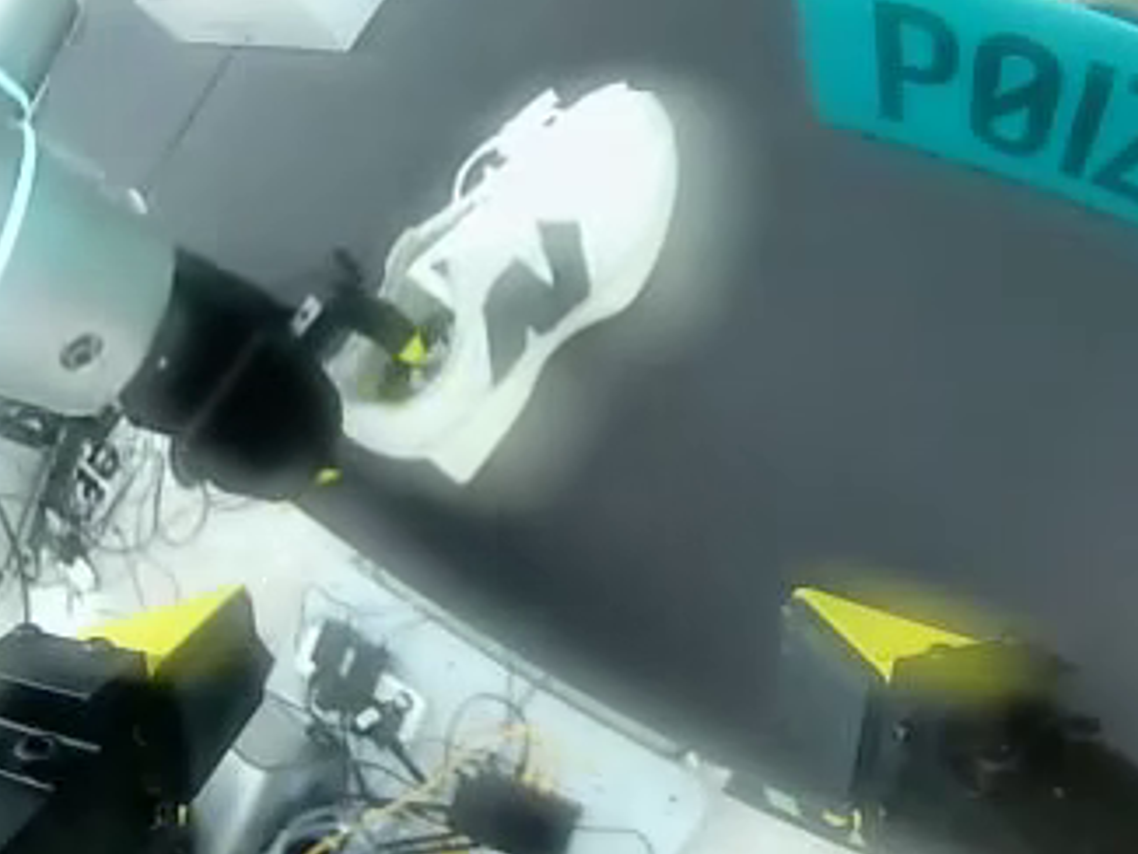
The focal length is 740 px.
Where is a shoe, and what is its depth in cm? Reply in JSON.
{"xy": [540, 246], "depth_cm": 41.8}
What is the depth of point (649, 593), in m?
0.403
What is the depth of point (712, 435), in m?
0.419
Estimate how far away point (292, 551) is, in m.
1.440
